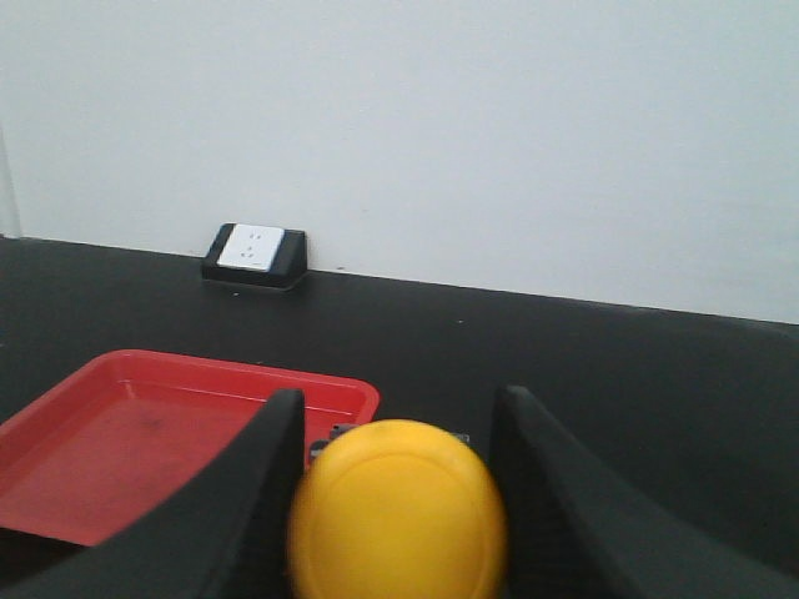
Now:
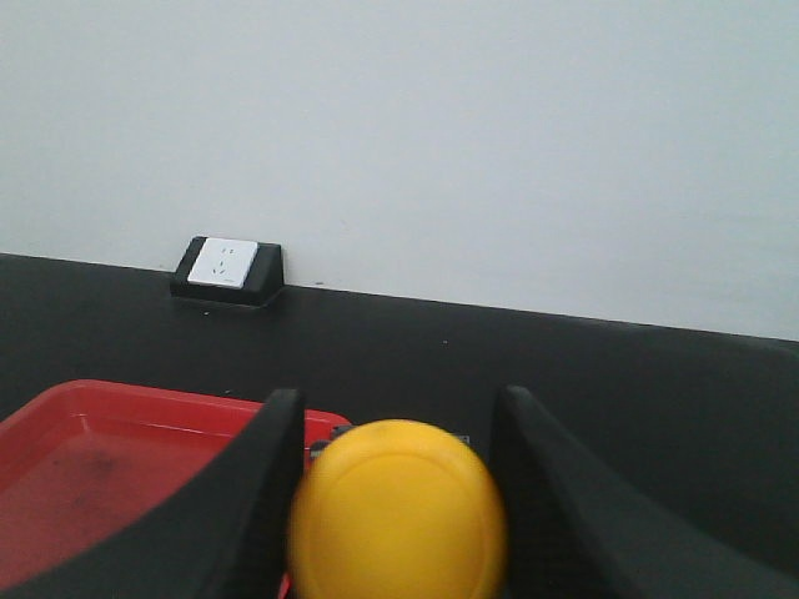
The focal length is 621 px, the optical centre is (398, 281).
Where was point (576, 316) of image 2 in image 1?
[585, 300]
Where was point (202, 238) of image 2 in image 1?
[231, 225]
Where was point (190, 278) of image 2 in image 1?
[220, 262]
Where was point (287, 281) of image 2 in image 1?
[311, 266]
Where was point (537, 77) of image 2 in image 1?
[550, 73]
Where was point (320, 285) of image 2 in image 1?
[341, 269]
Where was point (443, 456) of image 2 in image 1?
on the gripper
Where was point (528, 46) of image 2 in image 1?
[542, 43]
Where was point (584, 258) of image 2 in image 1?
[594, 245]
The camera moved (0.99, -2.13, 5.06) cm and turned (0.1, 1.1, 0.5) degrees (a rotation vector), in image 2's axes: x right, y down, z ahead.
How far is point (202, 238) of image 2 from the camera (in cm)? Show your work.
In image 1: (231, 225)
Lens distortion: small
Without the rotation = (231, 225) rotated by (-0.1, -1.1, -0.5) degrees = (218, 227)
Disparity in x = 218 − 202 = 16 px
Pixels from centre = 218 − 398 = -180 px
Depth = (focal length × move right − pixels from centre × move ahead) / disparity = (621 × 0.99 − (-180) × 5.06) / 16 = (614.79 − (-910.8)) / 16 = 1525.59 / 16 = 95.3 cm
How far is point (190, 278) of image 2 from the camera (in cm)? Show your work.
In image 1: (220, 262)
Lens distortion: small
Without the rotation = (220, 262) rotated by (-0.1, -1.1, -0.5) degrees = (207, 265)
Disparity in x = 207 − 190 = 17 px
Pixels from centre = 207 − 398 = -191 px
Depth = (focal length × move right − pixels from centre × move ahead) / disparity = (621 × 0.99 − (-191) × 5.06) / 17 = (614.79 − (-966.46)) / 17 = 1581.25 / 17 = 93.0 cm
